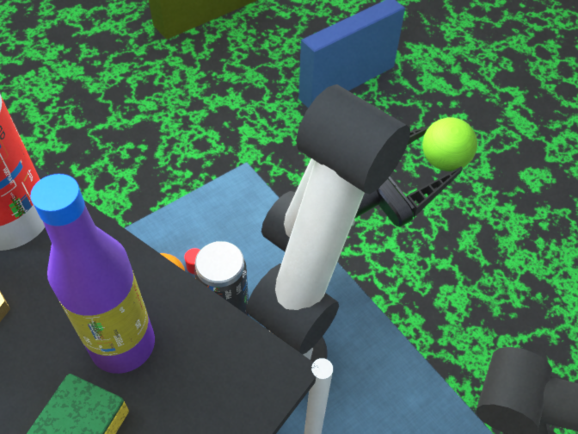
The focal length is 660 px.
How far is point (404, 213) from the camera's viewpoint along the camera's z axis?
0.917 m

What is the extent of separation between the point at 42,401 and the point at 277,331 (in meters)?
0.288

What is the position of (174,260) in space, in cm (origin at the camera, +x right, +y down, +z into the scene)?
(-16.9, 6.4, 97.2)

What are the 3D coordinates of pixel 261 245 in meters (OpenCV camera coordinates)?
(-0.043, 0.046, 1.057)

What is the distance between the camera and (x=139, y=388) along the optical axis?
0.593 metres

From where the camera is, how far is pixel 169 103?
2.208m

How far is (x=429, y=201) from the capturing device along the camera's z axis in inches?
37.34

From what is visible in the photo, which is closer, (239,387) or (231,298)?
(239,387)

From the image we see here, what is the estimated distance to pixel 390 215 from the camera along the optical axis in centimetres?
93.8

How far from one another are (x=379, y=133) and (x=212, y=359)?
0.261 metres

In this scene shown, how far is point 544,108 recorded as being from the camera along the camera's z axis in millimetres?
2229

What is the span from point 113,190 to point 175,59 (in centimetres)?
59.8

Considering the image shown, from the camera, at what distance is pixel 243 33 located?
7.953 feet

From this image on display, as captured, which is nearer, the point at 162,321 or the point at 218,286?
the point at 162,321

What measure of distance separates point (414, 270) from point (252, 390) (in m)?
1.312

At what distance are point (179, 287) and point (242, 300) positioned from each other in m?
0.258

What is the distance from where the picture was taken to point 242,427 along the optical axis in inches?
22.62

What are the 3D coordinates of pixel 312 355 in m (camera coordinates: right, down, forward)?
(0.033, 0.192, 0.912)

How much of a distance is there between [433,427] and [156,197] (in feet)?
4.228

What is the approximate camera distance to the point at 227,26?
244.5 cm
